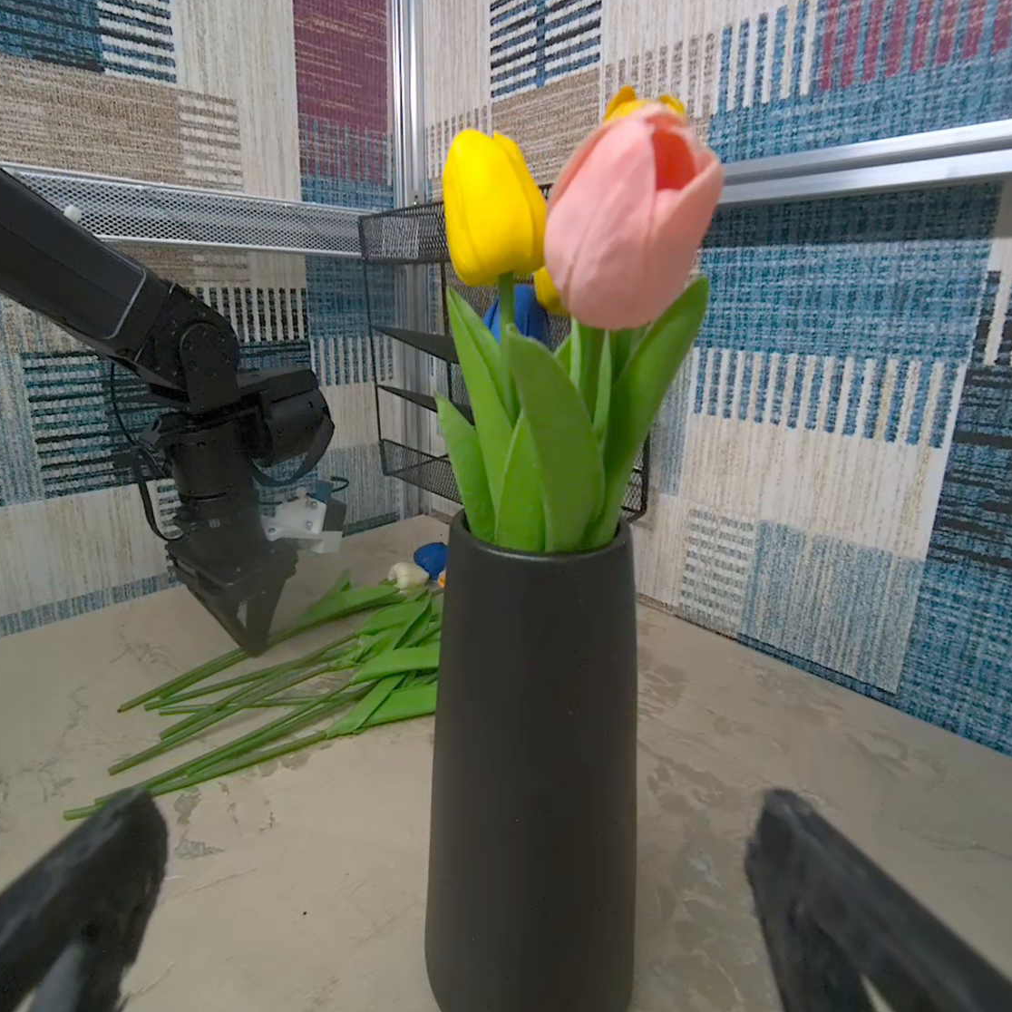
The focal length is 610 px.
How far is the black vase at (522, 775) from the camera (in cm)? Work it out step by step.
Actual size ≈ 8.0 cm
Edges: (432, 772), (634, 779)
Size in pixels = √((634 − 432)² + (779 − 772)²) = 202 px
Distance from the camera = focal length × actual size ÷ size in pixels = 610 × 8.0 ÷ 202 = 24.2 cm
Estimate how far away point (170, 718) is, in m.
0.475
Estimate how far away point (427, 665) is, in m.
0.491
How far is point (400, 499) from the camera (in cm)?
94.8
